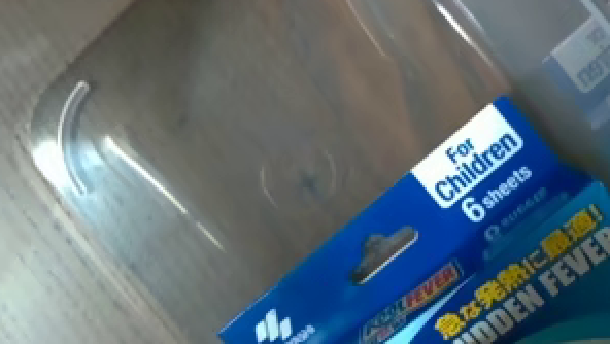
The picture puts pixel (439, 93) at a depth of 7.0 inches.
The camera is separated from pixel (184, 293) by 7.3 inches.
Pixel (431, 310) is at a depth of 6.0 inches.
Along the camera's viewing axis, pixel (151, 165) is 7.2 inches out.
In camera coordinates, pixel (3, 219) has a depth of 7.4 inches.
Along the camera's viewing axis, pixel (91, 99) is 7.2 inches out.
